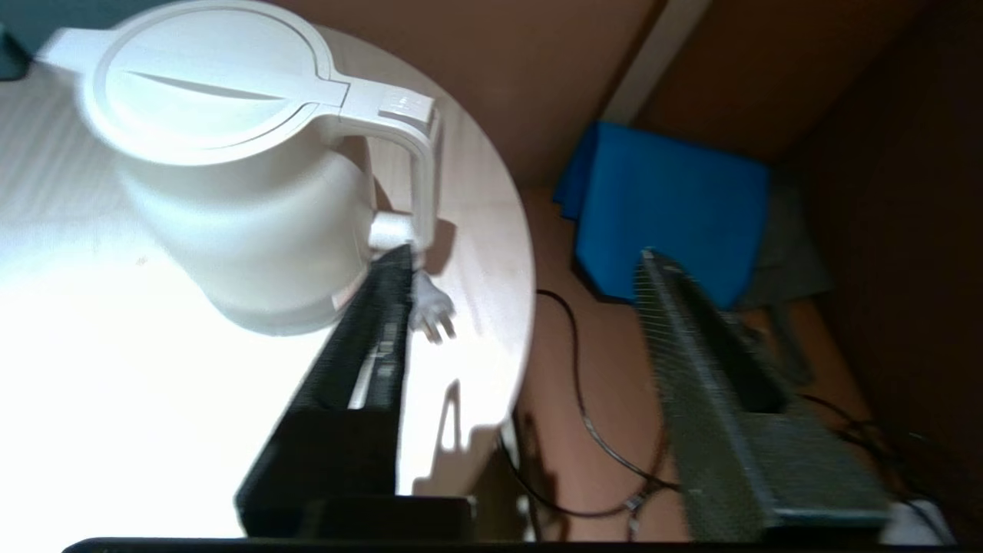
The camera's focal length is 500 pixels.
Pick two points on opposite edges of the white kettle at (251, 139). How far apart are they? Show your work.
True size ≈ 12.7 cm
Edges: (139, 213), (348, 76)
Size in the image = sqrt((348 - 139)^2 + (213 - 76)^2) = 250 px
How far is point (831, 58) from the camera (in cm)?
63.7
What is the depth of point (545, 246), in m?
0.763
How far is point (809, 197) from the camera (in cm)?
76.0
